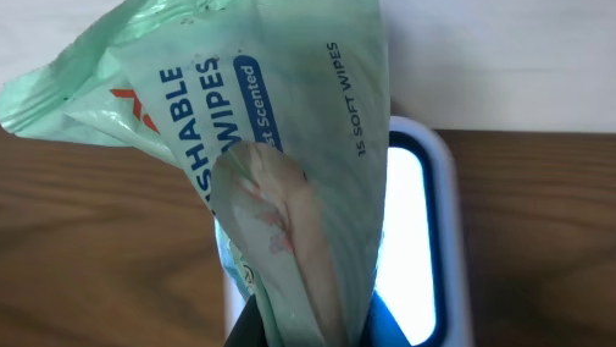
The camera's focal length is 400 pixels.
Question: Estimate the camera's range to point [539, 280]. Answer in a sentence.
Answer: Seen from the camera, point [539, 280] lies at a depth of 21.4 centimetres.

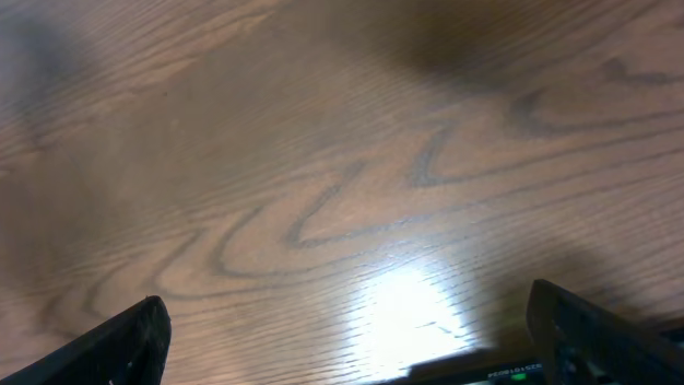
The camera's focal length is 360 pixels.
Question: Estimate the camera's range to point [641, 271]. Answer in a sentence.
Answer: Seen from the camera, point [641, 271] lies at a depth of 26.8 centimetres.

